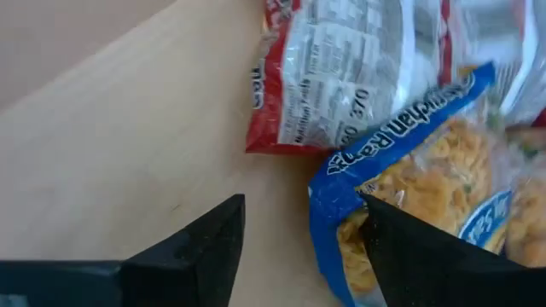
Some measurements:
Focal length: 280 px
Please give the horizontal and the vertical move that line up the jaws with the red packet at (342, 77). Roughly is fine. Answer: Correction is 2 cm right and 5 cm up.
Moving forward 4 cm along where it's aimed, does the hand stay short of the red packet at (342, 77)? (Y/N) Answer: N.
